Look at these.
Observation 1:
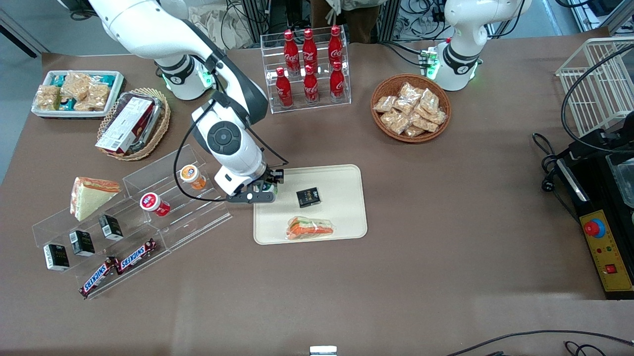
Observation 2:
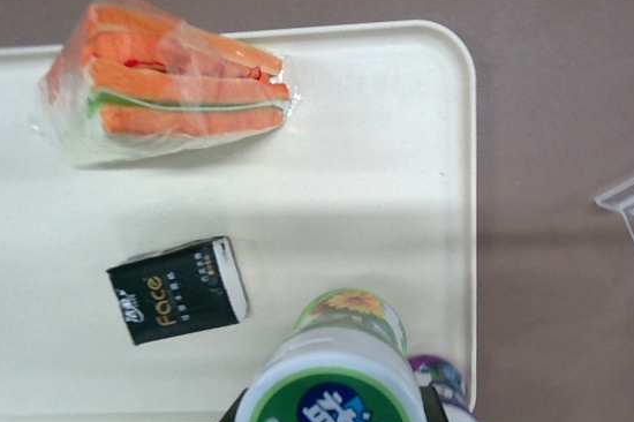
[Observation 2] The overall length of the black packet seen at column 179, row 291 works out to 7.4 centimeters.
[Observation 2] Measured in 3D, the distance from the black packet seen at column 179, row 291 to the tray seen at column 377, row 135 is 15.4 centimeters.
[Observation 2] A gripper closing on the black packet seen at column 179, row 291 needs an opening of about 5.3 centimeters.
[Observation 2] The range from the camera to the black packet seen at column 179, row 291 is 26.9 centimeters.
